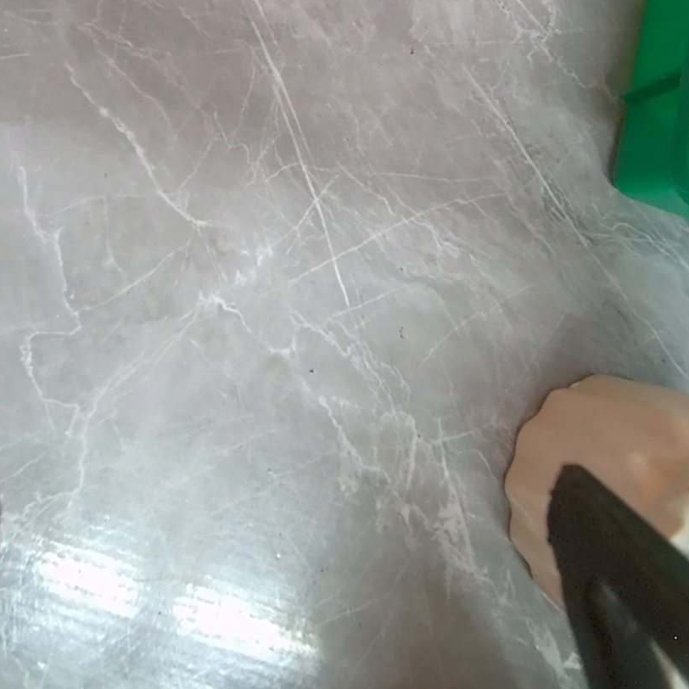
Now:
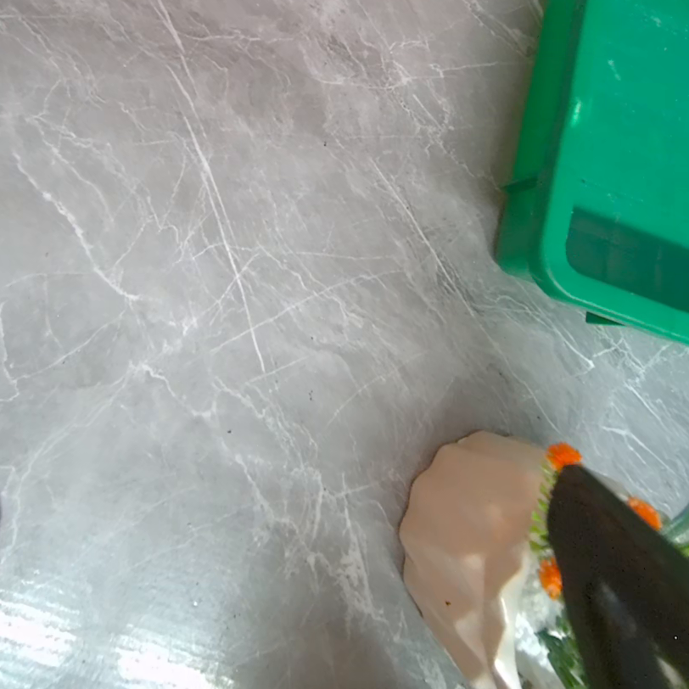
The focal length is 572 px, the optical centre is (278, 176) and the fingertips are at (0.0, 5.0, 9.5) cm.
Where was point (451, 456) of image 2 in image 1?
[565, 401]
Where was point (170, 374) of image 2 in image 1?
[245, 307]
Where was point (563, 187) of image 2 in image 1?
out of view
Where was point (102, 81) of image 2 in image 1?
out of view
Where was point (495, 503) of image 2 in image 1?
[639, 451]
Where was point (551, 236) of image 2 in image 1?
out of view
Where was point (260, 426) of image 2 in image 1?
[346, 365]
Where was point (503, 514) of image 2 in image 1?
[651, 464]
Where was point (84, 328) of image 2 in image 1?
[149, 257]
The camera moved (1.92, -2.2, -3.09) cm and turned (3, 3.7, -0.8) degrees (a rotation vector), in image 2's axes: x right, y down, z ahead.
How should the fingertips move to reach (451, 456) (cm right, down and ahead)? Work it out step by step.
Match in image 1: (565, 401)
Lens distortion: small
With the camera's turn undone = (565, 401) rotated by (-3, -3.7, 0.8) degrees = (523, 433)
Shift in x = 523 - 451 = 72 px
Pixels from centre = 523 - 278 = 245 px
Depth = (focal length * move right - pixels from centre * move ahead) / shift = (572 * 1.92 - 245 * (-3.09)) / 72 = (1098.24 - (-757.05)) / 72 = 1855.29 / 72 = 25.8 cm
Right of the camera ~ 7.8 cm
Down from the camera ~ 11.8 cm
Offset = (right, down, depth) - fingertips = (7.8, 11.8, 25.8) - (0.0, 5.0, 9.5) = (7.8, 6.8, 16.3) cm
Would closing now pinch that exact spot? no
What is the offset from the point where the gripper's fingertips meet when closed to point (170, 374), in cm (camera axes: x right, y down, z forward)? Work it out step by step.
Match in image 1: (245, 307)
Lens distortion: small
With the camera's turn undone = (245, 307) rotated by (-3, -3.7, 0.8) degrees = (205, 339)
Shift in x = 205 - 170 = 35 px
Pixels from centre = 205 - 278 = -73 px
Depth = (focal length * move right - pixels from centre * move ahead) / shift = (572 * 1.92 - (-73) * (-3.09)) / 35 = (1098.24 - 225.57) / 35 = 872.67 / 35 = 24.9 cm
Right of the camera ~ -4.7 cm
Down from the camera ~ 8.1 cm
Offset = (right, down, depth) - fingertips = (-4.7, 8.1, 24.9) - (0.0, 5.0, 9.5) = (-4.7, 3.1, 15.4) cm
Would closing now pinch that exact spot? no
